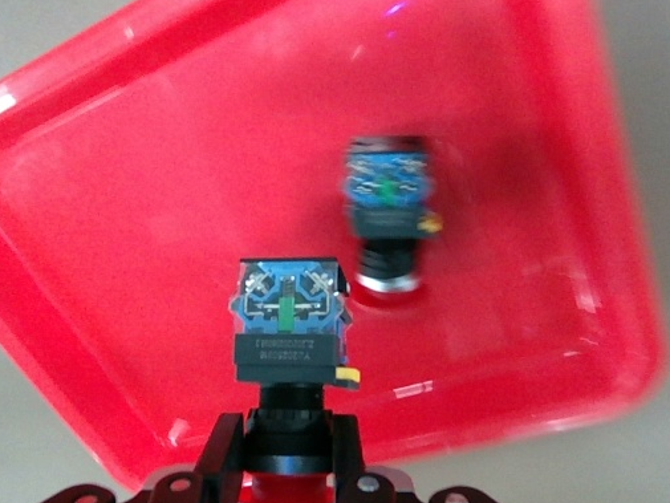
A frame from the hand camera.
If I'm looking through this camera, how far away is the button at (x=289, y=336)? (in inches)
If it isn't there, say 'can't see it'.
The button at (x=289, y=336) sits about 6.0in away.

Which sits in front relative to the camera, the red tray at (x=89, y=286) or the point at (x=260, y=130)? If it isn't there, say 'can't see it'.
It looks like the point at (x=260, y=130) is nearer.

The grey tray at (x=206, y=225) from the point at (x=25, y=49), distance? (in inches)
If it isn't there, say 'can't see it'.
can't see it

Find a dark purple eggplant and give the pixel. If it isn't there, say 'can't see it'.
can't see it

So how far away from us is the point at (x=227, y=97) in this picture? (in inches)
I'd say 9.4in.

